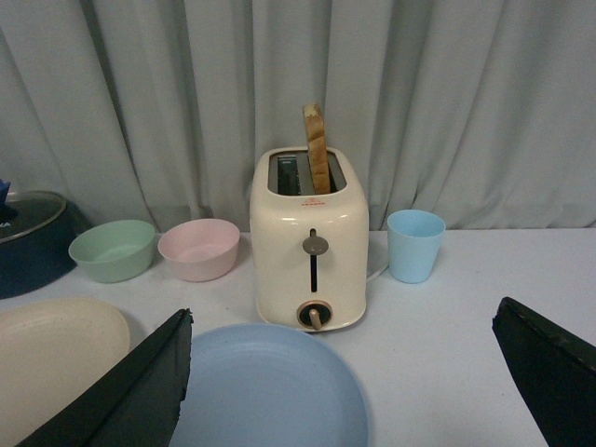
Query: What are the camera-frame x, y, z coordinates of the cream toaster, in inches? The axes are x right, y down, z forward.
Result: (0.4, 0.3, 13.9)
